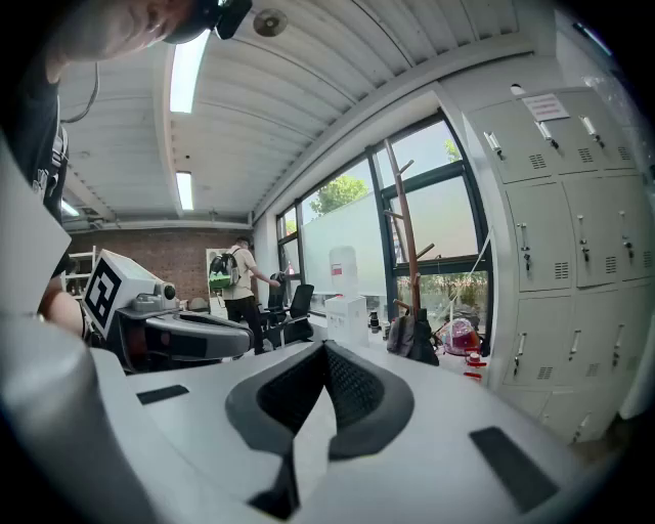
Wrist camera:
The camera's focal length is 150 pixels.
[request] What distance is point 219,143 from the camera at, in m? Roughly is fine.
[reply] 1.46 m.
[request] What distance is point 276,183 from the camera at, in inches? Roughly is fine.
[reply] 105 in.
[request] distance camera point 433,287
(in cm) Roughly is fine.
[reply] 128 cm.
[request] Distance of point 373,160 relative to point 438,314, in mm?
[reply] 1796 mm.
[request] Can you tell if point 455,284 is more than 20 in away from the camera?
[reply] Yes.
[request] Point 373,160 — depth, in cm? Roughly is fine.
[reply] 156 cm.
